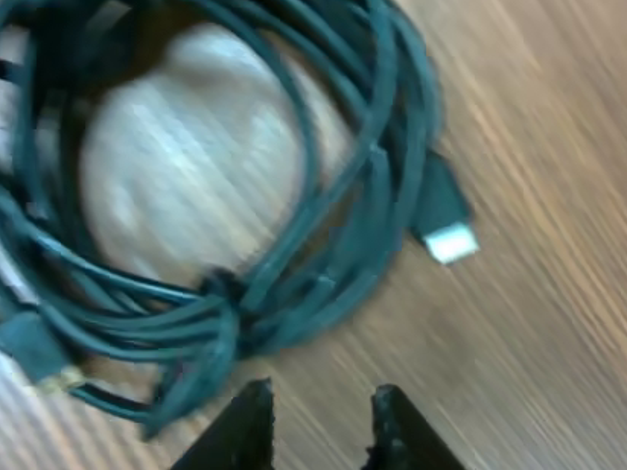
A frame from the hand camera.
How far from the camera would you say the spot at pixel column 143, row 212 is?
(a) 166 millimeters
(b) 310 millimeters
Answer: a
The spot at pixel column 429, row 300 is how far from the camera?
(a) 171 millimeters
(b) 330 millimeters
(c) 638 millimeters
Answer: a
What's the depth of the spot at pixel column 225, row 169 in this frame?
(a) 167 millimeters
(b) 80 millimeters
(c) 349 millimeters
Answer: a
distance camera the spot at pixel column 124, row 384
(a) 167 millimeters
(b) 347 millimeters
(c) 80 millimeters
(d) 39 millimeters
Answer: a
